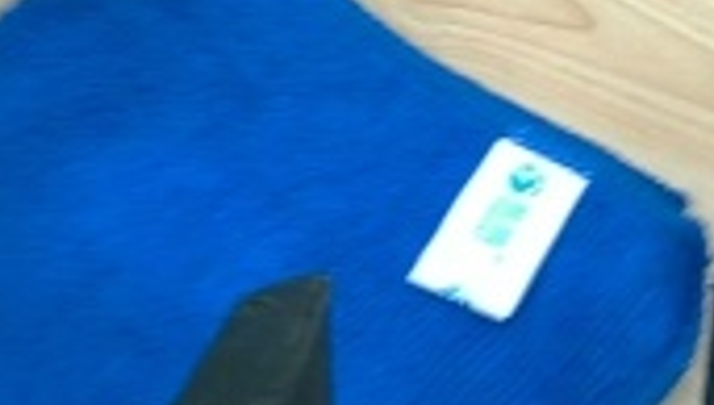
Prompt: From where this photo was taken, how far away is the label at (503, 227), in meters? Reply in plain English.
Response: Along the camera's viewing axis, the label at (503, 227) is 0.171 meters out.

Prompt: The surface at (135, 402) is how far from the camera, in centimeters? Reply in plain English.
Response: The estimated depth of the surface at (135, 402) from the camera is 16.7 centimeters.

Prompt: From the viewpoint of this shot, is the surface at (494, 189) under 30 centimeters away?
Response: Yes.

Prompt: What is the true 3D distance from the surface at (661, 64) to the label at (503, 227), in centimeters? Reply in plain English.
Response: The segment joining the surface at (661, 64) and the label at (503, 227) has a length of 5.8 centimeters.

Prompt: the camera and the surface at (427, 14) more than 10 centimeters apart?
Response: Yes.

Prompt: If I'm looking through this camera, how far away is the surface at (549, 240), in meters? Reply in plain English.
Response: The surface at (549, 240) is at a depth of 0.168 meters.

